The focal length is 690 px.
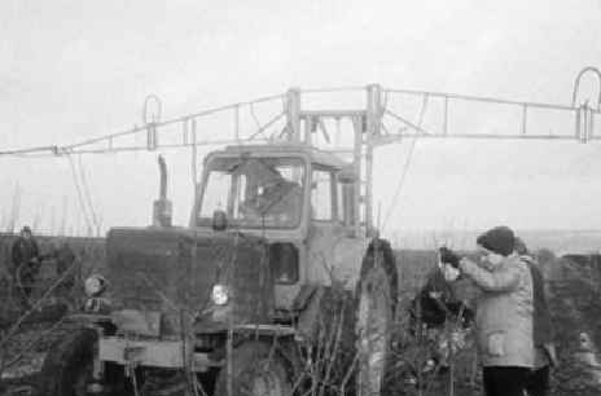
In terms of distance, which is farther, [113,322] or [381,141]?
[381,141]

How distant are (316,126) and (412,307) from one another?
3046 millimetres

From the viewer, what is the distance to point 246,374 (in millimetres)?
4611

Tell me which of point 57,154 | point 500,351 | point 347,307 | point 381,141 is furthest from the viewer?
point 57,154

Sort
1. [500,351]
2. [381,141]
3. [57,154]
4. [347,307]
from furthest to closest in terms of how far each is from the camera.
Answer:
[57,154], [381,141], [347,307], [500,351]

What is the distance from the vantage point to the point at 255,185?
21.2ft

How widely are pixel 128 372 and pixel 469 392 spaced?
14.7 ft

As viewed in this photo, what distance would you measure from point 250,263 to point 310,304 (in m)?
0.73

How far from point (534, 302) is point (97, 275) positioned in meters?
3.62

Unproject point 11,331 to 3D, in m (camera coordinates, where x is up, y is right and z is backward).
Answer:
(-0.44, -0.95, -2.20)

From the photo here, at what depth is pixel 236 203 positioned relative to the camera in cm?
656

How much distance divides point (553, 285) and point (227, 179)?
24.7 m

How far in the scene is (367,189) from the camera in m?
7.93

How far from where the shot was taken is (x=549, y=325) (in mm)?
5311

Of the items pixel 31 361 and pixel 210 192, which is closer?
pixel 210 192

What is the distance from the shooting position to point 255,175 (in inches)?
255

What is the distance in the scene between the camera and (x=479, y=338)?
5115 mm

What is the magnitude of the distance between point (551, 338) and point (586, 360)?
19.9ft

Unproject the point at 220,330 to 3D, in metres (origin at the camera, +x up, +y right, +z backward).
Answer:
(-1.01, -0.61, -5.17)

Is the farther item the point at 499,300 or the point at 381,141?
the point at 381,141

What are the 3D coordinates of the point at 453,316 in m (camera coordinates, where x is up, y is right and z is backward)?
(-1.05, 1.34, -6.15)

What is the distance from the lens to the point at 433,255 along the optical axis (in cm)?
917

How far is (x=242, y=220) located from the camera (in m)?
6.43
